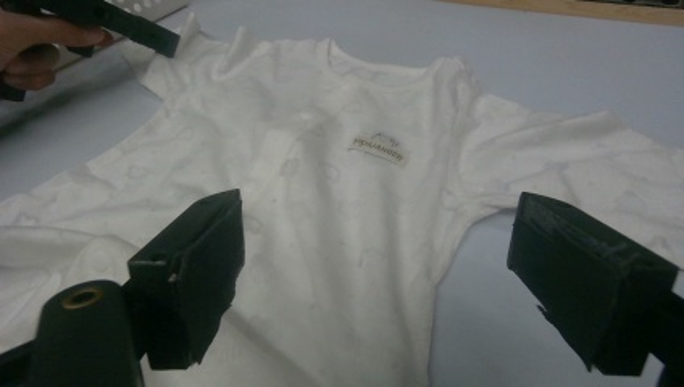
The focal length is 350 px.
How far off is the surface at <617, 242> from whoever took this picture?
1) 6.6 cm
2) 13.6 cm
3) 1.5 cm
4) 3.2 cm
1) 6.6 cm
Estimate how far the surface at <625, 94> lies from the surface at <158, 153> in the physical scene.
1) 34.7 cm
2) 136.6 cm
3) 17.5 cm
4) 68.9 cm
1) 34.7 cm
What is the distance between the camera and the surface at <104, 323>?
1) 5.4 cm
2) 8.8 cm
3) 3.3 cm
1) 5.4 cm
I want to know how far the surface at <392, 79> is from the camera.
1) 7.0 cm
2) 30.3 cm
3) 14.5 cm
2) 30.3 cm
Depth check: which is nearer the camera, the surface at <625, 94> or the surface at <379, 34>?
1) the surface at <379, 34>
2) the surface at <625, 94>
2) the surface at <625, 94>
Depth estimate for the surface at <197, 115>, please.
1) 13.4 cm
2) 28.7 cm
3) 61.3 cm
2) 28.7 cm
